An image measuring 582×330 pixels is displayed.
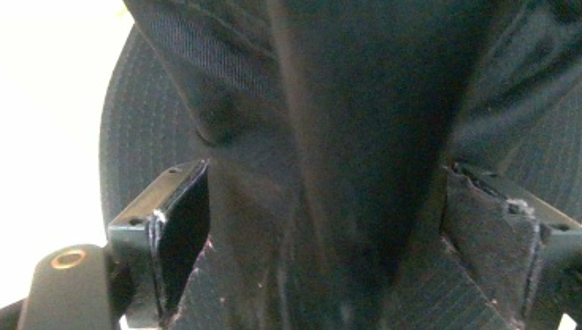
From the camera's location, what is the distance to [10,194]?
0.589 feet

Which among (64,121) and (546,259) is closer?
(546,259)

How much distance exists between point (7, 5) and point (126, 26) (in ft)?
0.233

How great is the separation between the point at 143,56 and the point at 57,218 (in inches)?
3.74

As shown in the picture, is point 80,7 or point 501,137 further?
point 80,7

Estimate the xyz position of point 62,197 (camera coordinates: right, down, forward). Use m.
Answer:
(-0.120, 0.017, 0.180)

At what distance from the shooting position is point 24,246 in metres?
0.174

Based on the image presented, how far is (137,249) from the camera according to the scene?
0.068m

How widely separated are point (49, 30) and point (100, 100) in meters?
0.054

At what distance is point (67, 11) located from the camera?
7.88 inches

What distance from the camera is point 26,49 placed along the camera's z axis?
0.195m

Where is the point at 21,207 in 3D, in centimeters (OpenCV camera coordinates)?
(-14.1, 2.2, 17.8)

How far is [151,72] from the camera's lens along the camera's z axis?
0.547 ft

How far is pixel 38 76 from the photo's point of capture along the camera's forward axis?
193 millimetres

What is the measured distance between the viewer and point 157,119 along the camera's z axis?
0.163 metres

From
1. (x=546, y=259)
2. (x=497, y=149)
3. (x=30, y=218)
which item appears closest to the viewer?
(x=546, y=259)

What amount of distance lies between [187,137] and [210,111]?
17 mm

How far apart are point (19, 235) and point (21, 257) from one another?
0.037 ft

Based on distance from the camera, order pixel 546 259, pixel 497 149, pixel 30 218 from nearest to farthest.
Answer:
pixel 546 259 → pixel 497 149 → pixel 30 218

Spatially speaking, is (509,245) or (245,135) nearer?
(509,245)

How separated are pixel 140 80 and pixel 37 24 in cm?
9.0

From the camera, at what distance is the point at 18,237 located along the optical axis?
17.5 centimetres

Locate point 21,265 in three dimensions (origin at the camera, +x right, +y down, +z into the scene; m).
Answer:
(-0.136, 0.051, 0.172)
